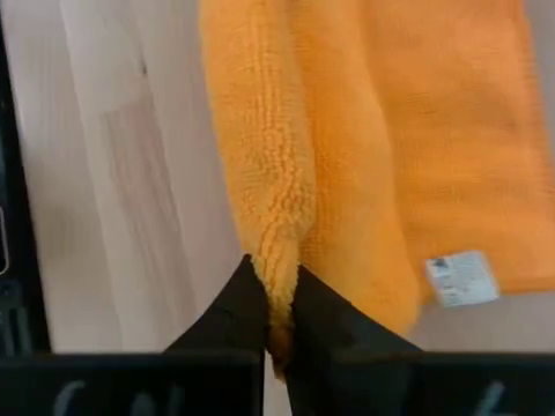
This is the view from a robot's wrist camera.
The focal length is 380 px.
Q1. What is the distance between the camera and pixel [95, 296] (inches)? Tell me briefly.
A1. Looking through the camera, pixel [95, 296] is about 8.1 in away.

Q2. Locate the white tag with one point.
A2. [460, 277]

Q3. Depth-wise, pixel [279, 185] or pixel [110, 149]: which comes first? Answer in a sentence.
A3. In this photo, of pixel [279, 185] and pixel [110, 149], the one closer to the camera is pixel [279, 185].

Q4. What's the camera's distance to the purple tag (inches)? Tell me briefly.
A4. I can't find the purple tag in this picture.

